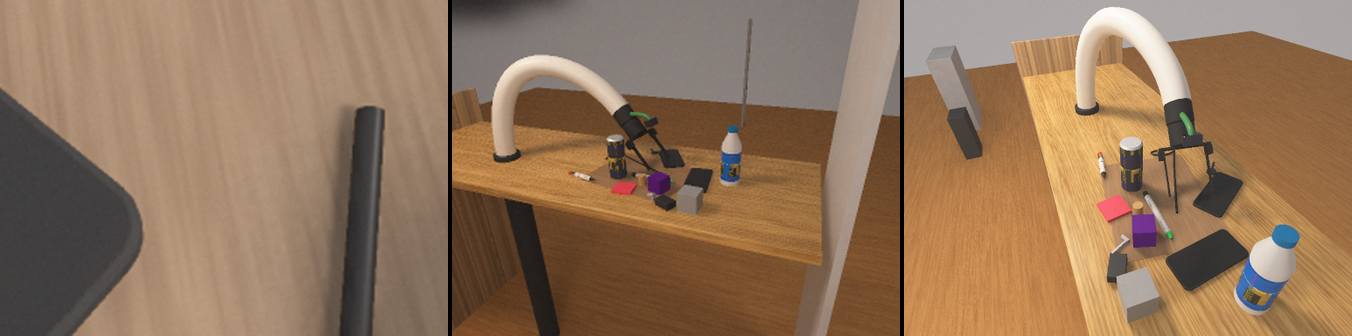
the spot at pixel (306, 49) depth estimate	6.3 inches
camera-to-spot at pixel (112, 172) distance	5.9 inches
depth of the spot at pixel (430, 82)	6.2 inches
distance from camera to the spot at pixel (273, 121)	6.0 inches
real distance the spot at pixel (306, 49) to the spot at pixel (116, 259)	2.3 inches
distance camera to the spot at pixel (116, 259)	5.3 inches
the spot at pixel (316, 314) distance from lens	5.6 inches
